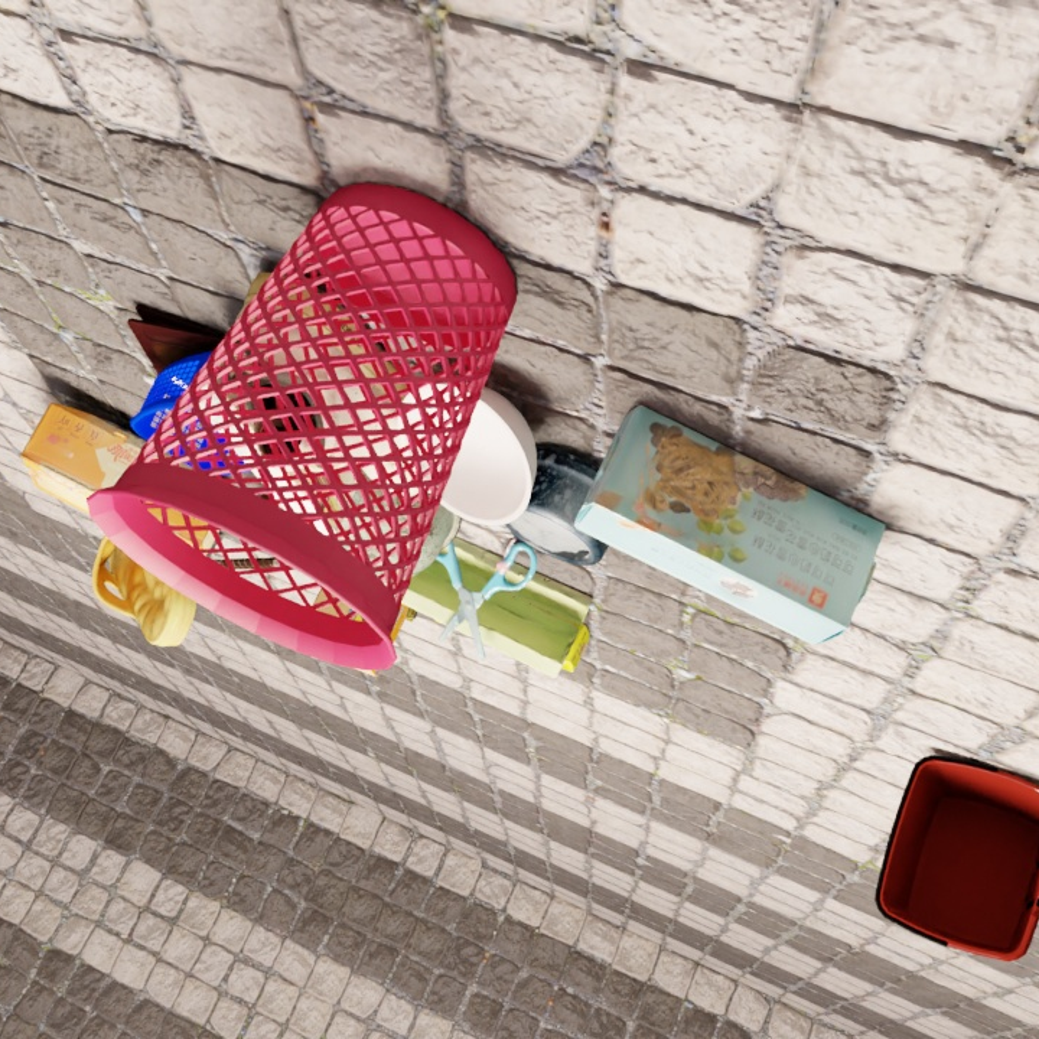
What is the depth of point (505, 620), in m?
1.16
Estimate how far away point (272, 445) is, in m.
0.96
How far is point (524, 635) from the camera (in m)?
1.24
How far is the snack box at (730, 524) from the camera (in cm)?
81.7
